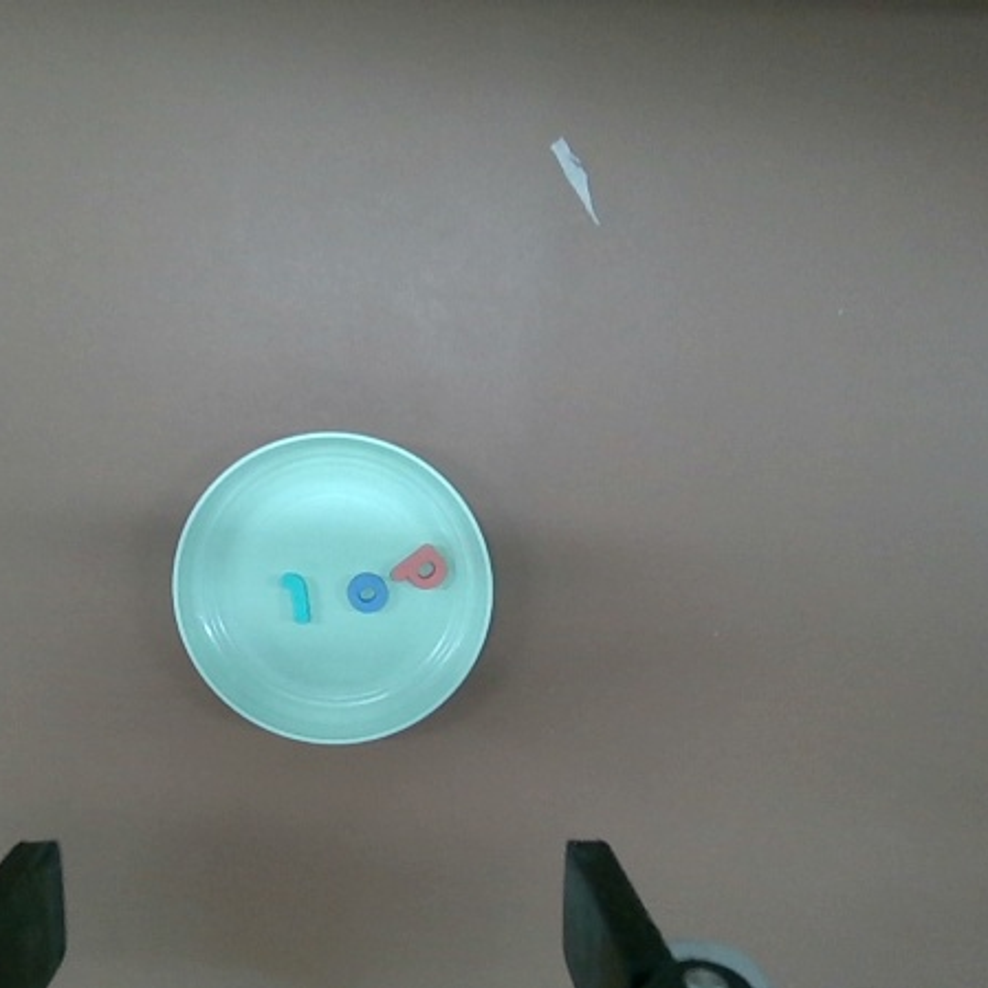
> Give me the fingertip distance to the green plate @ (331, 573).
Approximately 387 mm.
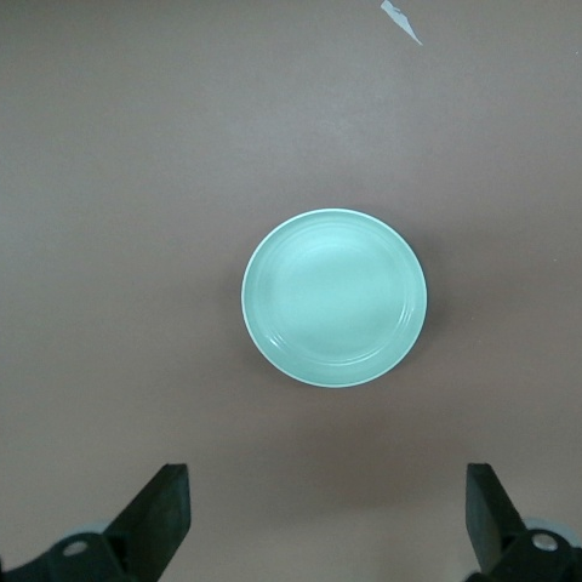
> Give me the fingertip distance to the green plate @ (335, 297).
Approximately 366 mm.
